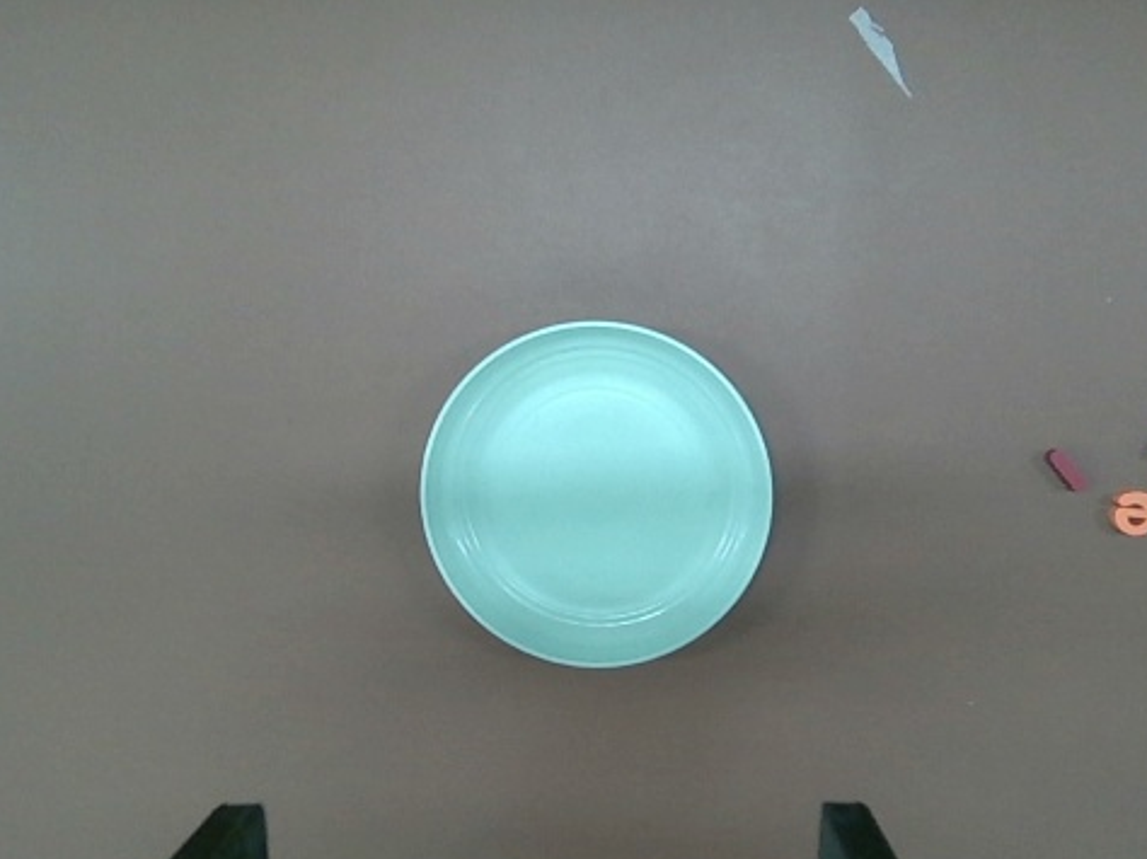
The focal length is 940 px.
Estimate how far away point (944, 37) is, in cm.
50.2
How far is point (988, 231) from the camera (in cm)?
51.6
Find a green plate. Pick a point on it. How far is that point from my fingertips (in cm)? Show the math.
Where the fingertips would meet: at (546, 824), depth ≈ 16.4 cm
Green plate: at (594, 473), depth ≈ 54.2 cm
Forward = object depth - fingertip depth = 54.2 - 16.4 = 37.8 cm
Right of the fingertips ≈ 0.4 cm
Down from the fingertips ≈ -6.1 cm
Distance = √(forward² + right² + down²) = √(37.8² + 0.4² + (-6.1)²) = 38.3 cm
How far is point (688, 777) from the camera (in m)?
0.570
